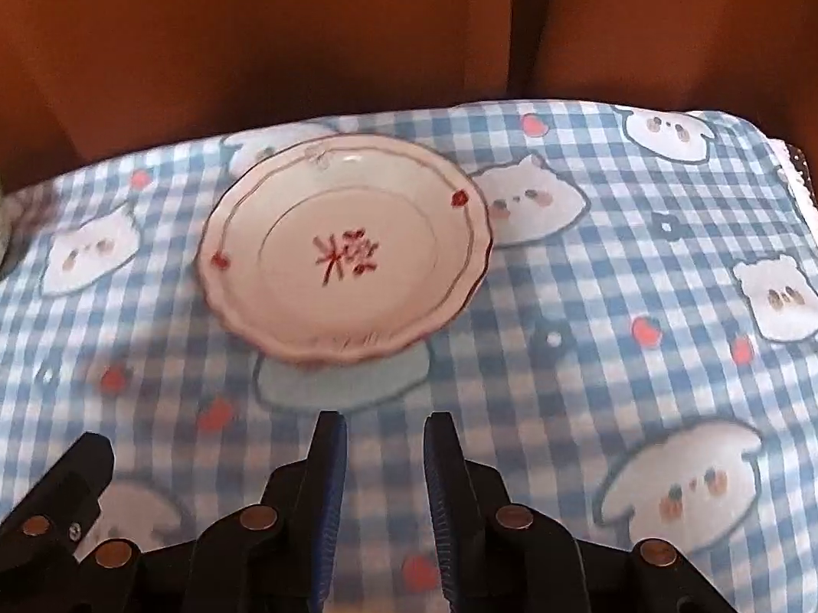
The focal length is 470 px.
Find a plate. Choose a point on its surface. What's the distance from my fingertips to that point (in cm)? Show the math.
Where the fingertips would meet: at (386, 438), depth ≈ 12.9 cm
Plate: at (345, 249), depth ≈ 30.1 cm
Ahead = object depth - fingertip depth = 30.1 - 12.9 = 17.2 cm
Right of the fingertips ≈ -2.4 cm
Down from the fingertips ≈ -7.5 cm
Total distance = √(ahead² + right² + down²) = √(17.2² + (-2.4)² + (-7.5)²) = 18.9 cm
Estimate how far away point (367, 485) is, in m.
0.230
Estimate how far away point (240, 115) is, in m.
0.370
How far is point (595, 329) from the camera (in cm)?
26.8
